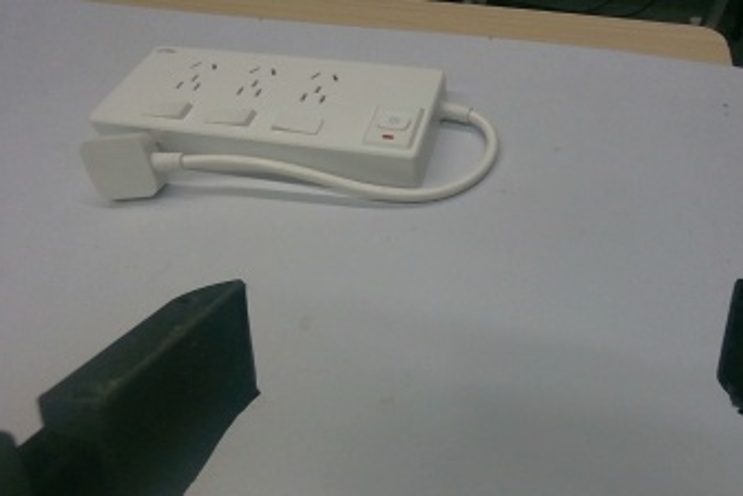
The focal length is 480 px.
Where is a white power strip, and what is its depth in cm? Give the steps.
Location: (323, 122)
Opposite edges: (94, 122), (489, 125)
Apparent size = sqrt((489 - 94)^2 + (125 - 122)^2) = 395 px
Real size: about 25.0 cm
Depth = focal length * real size / apparent size = 480 * 25.0 / 395 = 30.4 cm
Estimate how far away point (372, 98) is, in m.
0.300
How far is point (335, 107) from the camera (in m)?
0.297
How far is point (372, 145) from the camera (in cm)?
27.4
